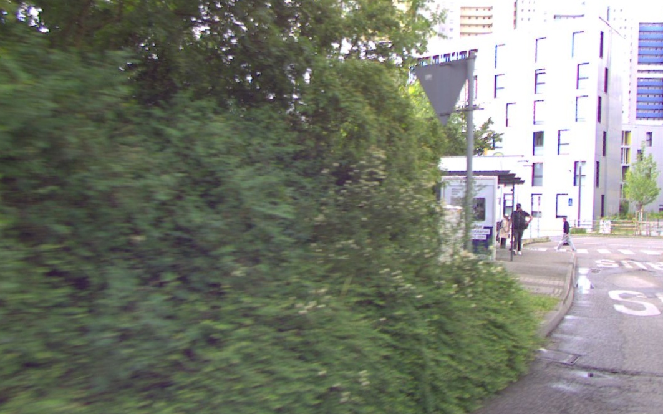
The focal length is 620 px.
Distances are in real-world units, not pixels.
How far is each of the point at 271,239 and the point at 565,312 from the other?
21.0 feet

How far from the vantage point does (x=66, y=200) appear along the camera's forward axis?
143 inches

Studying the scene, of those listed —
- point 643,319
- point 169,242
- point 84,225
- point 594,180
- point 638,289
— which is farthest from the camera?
point 594,180

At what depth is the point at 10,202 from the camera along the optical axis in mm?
3799

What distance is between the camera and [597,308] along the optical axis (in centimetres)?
1052

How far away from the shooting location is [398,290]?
15.5ft

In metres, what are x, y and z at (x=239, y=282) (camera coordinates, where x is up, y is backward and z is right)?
(-0.49, -4.10, -0.63)

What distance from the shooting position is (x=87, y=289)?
326 centimetres

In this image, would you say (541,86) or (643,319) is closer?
(643,319)

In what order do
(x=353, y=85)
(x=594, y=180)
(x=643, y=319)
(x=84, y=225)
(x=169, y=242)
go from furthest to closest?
(x=594, y=180), (x=643, y=319), (x=353, y=85), (x=169, y=242), (x=84, y=225)

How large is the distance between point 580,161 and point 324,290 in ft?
189

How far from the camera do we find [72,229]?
368 centimetres

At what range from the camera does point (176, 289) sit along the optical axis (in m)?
3.86

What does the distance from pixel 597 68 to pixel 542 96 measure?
5051 millimetres

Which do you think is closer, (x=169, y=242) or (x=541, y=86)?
(x=169, y=242)

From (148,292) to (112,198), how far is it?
91 centimetres

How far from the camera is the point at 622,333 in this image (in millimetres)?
8520

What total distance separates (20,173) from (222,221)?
48.7 inches

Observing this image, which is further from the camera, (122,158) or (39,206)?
(122,158)

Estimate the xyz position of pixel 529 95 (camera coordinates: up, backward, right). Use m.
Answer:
(10.03, -60.24, 18.31)

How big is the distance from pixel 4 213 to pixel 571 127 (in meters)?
59.9

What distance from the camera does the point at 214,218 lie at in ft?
14.7

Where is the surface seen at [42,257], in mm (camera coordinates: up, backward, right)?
(-270, -3330, -1624)
